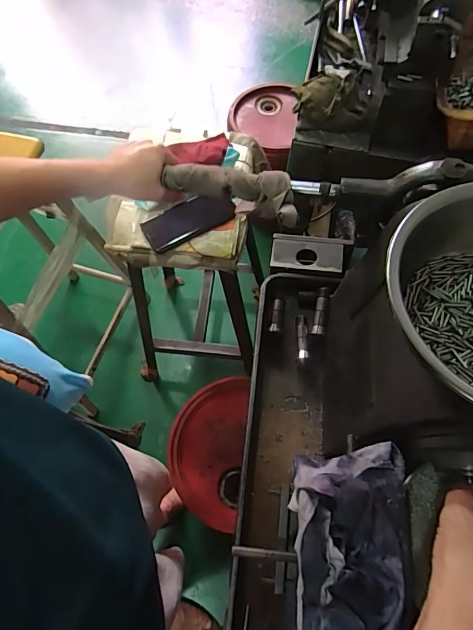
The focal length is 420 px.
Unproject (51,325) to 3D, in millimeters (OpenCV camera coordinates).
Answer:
(-631, 35, 1423)

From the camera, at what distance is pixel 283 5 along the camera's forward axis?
227.4 centimetres

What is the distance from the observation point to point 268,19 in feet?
7.100

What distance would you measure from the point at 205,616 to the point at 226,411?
55.8cm

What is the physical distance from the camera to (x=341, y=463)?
351 mm

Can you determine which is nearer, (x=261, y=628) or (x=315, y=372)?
(x=261, y=628)

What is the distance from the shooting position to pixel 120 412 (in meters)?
1.255

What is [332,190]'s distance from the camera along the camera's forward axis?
0.462 m

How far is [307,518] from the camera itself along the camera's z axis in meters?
0.294

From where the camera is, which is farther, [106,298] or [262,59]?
[262,59]

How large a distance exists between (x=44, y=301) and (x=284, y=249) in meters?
0.575

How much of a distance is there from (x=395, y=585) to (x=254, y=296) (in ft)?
3.806

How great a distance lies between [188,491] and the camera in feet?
2.650

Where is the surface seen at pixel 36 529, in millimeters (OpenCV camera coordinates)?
(-123, 133, 257)

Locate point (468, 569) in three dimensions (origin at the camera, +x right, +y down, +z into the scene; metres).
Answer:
(0.140, 0.154, 0.251)

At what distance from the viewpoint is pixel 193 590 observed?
106.8 centimetres

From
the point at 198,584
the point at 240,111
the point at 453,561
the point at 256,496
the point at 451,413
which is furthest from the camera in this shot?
the point at 240,111

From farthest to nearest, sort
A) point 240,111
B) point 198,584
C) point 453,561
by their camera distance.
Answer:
point 240,111 > point 198,584 > point 453,561

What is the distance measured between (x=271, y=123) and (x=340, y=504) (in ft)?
4.186

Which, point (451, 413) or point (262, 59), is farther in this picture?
point (262, 59)

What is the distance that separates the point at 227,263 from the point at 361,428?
40.6 cm

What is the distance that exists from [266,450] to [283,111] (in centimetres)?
114.2

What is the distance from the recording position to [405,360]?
0.375 metres
